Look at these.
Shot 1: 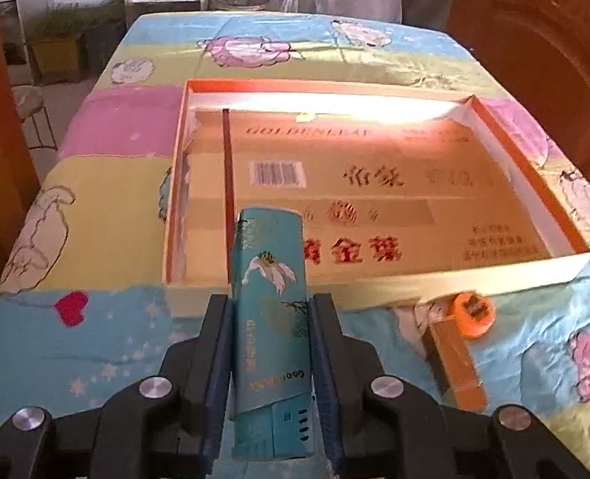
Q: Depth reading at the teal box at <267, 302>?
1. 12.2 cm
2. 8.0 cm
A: 1. 12.2 cm
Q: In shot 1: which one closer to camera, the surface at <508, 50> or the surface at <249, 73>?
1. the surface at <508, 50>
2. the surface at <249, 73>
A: 2. the surface at <249, 73>
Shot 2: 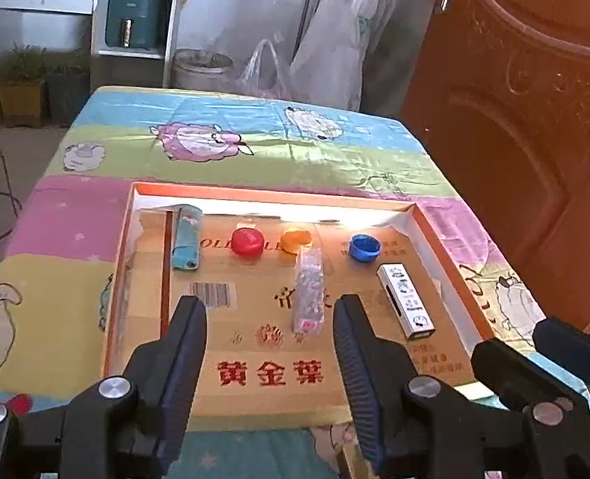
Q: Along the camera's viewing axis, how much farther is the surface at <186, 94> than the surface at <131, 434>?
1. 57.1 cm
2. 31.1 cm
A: 1. 57.1 cm
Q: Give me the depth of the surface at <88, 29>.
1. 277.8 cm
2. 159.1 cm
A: 2. 159.1 cm
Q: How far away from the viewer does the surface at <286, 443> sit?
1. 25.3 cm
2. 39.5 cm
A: 1. 25.3 cm
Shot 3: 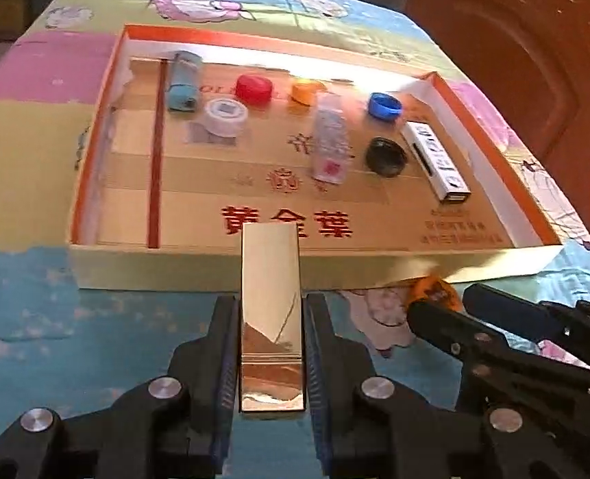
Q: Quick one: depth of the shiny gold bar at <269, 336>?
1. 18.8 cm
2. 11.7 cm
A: 2. 11.7 cm
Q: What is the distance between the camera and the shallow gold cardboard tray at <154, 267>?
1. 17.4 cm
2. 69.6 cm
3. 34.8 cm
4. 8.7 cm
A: 1. 17.4 cm
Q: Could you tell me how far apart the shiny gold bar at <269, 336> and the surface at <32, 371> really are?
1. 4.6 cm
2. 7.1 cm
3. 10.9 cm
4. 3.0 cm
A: 3. 10.9 cm
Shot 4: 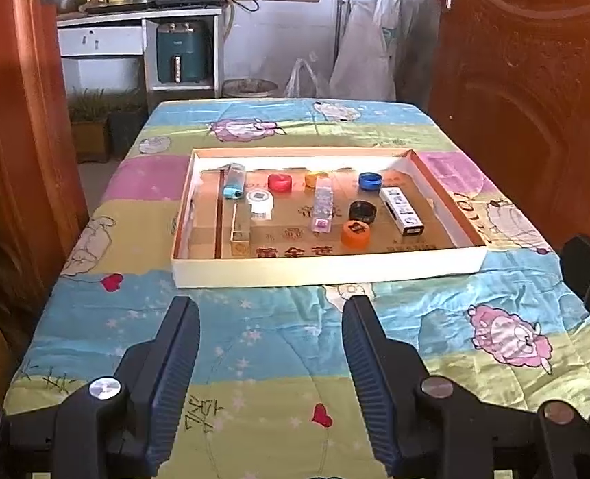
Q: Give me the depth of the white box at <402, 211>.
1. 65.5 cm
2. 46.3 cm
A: 2. 46.3 cm
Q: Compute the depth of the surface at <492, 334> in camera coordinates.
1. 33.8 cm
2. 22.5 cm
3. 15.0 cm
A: 1. 33.8 cm
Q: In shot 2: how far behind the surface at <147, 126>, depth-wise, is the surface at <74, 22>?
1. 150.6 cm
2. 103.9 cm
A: 2. 103.9 cm
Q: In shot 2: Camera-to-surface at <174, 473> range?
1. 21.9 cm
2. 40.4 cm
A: 1. 21.9 cm
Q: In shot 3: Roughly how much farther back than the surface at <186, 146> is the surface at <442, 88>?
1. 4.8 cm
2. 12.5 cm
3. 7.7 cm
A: 2. 12.5 cm
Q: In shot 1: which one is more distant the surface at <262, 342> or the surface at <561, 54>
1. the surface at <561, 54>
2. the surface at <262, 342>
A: 1. the surface at <561, 54>
